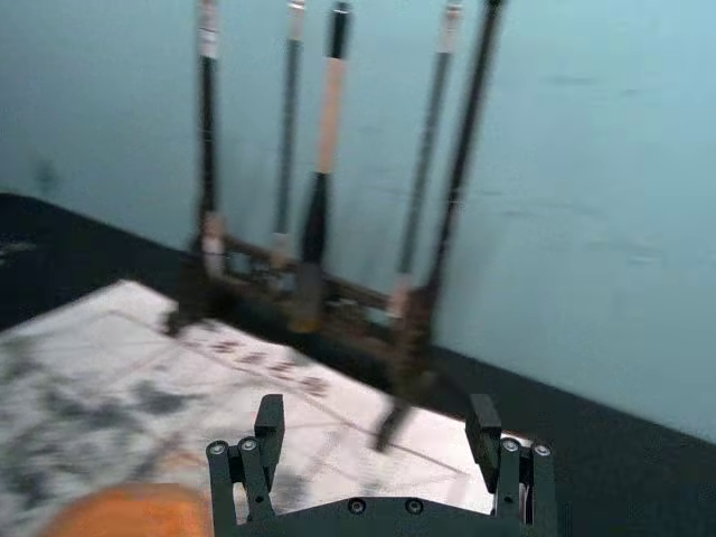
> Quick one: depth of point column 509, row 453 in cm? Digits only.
13.7
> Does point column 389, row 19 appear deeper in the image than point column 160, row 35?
nope
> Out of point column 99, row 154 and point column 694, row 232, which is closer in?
point column 694, row 232
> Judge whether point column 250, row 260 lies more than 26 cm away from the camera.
yep
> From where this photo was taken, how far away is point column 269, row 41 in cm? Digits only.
48.5
